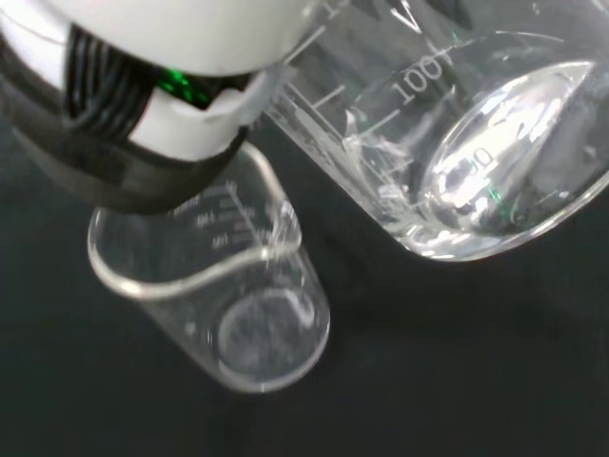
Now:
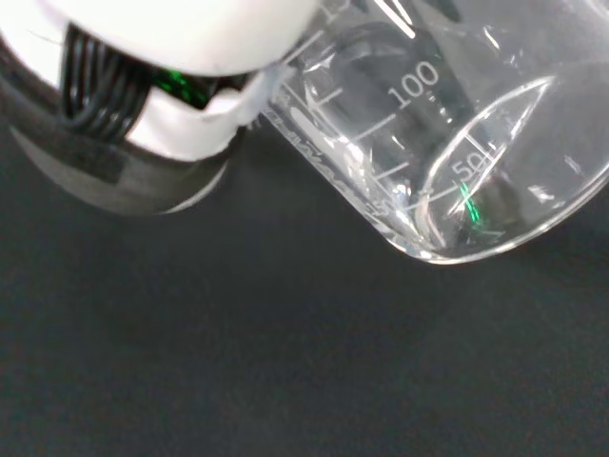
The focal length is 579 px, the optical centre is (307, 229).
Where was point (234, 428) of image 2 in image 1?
out of view
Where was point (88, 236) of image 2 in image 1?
[216, 423]
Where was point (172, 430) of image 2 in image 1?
out of view
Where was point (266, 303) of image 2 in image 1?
out of view
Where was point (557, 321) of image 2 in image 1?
out of view
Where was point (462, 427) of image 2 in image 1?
out of view
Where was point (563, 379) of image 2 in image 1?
out of view
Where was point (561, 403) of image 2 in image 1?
out of view
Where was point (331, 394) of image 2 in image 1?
out of view
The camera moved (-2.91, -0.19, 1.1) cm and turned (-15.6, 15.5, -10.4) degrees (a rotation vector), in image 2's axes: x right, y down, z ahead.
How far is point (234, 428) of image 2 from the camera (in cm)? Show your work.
In image 1: out of view, so can't triangulate
Depth by eye: about 21.6 cm
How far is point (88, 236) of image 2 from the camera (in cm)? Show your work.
In image 1: (216, 423)
Lens distortion: small
Without the rotation = (216, 423) rotated by (15.6, -15.5, 10.4) degrees = (31, 233)
Parallax in x = 31 - 88 = -57 px
Pixels from centre = 31 - 307 = -276 px
Depth = (focal length * move right - pixels from centre * move ahead) / parallax = (579 * (-2.91) - (-276) * 1.1) / (-57) = (-1684.89 - (-303.6)) / (-57) = -1381.29 / (-57) = 24.2 cm
